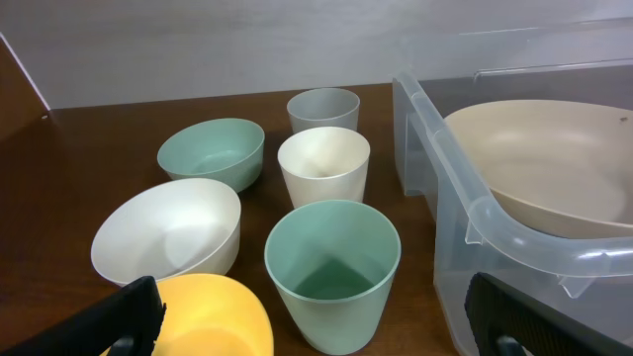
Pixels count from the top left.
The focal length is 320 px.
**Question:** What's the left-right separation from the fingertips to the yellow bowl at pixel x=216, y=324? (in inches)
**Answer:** 2.9 left

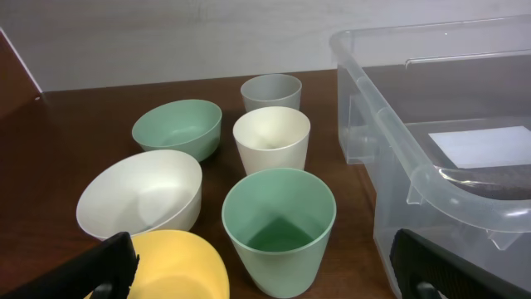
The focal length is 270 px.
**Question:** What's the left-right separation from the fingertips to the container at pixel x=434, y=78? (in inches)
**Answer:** 8.3 right

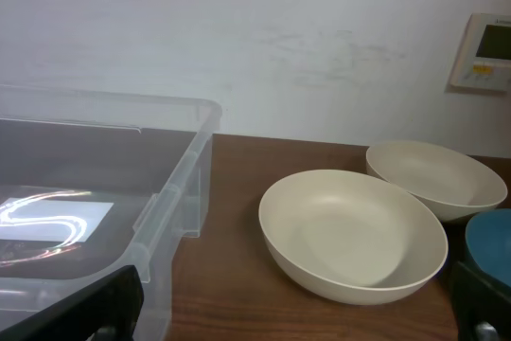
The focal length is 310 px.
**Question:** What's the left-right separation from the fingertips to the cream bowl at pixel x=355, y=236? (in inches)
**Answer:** 3.1 right

